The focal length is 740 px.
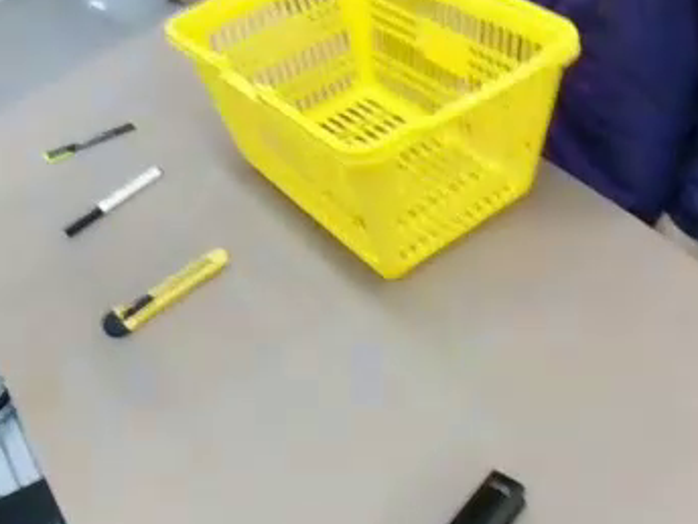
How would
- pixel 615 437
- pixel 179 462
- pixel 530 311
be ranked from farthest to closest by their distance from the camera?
pixel 530 311 > pixel 179 462 > pixel 615 437

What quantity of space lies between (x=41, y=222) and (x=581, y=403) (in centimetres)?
64.8

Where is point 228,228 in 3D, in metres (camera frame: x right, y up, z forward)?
(-0.129, 0.037, 0.779)

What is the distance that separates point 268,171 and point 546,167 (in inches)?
11.71

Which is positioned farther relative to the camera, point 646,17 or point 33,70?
point 33,70

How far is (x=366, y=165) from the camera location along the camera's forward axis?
53.8 centimetres

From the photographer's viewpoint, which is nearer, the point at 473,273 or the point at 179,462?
the point at 179,462

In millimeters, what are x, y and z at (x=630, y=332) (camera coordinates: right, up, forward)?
(246, -58, 609)

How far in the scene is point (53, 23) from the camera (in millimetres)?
3414

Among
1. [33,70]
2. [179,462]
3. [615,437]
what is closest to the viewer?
[615,437]

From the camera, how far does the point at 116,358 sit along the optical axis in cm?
67.9

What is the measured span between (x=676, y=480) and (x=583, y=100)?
0.463 meters

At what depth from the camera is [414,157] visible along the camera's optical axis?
0.572m

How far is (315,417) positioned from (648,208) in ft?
1.653

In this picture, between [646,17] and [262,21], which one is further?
[262,21]

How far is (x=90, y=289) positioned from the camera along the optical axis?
749 millimetres

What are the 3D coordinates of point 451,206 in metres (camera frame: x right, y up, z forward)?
(0.092, 0.051, 0.655)

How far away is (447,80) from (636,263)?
278mm

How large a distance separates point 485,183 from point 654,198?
0.299 meters

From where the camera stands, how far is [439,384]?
1.981 feet

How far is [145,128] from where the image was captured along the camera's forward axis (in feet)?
3.097

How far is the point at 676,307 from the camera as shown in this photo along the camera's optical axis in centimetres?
61.9

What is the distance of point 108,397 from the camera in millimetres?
648
